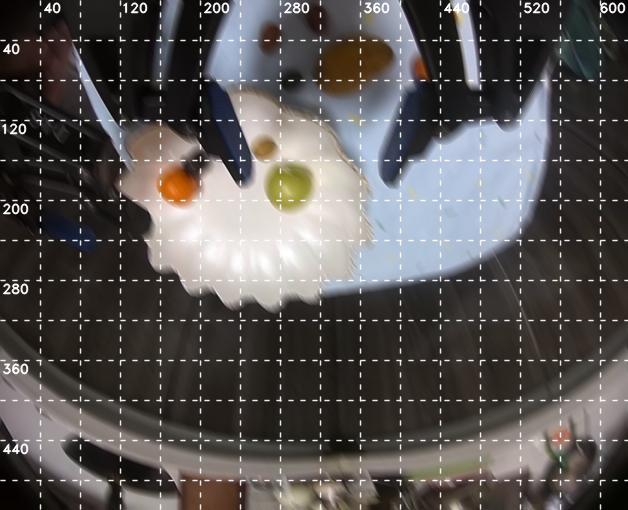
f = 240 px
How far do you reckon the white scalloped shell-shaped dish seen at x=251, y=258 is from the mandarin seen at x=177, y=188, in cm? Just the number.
14.9
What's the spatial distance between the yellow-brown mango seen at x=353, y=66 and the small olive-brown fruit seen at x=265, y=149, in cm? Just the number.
11.4
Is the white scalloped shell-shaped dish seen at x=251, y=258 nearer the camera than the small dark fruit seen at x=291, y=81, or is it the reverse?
small dark fruit
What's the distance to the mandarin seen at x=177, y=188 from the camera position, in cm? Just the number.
22.2
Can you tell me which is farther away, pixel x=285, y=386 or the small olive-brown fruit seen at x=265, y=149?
pixel x=285, y=386
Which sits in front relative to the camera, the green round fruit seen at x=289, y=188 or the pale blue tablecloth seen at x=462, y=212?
green round fruit
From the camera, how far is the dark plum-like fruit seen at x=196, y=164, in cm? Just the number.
22.0
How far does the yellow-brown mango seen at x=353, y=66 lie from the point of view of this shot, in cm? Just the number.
15.7
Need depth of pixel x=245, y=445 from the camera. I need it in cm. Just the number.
29.2
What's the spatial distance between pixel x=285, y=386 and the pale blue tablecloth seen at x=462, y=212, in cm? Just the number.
44.8
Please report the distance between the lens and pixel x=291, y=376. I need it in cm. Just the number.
44.9
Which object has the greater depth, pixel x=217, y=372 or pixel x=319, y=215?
pixel x=217, y=372
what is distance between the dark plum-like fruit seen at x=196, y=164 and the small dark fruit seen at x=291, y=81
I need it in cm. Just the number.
12.8
